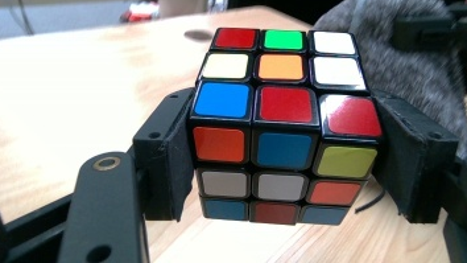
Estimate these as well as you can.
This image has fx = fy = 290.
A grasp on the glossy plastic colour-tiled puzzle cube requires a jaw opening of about 0.054 m.
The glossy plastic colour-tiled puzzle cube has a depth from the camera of 0.078 m.
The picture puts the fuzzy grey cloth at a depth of 0.219 m.
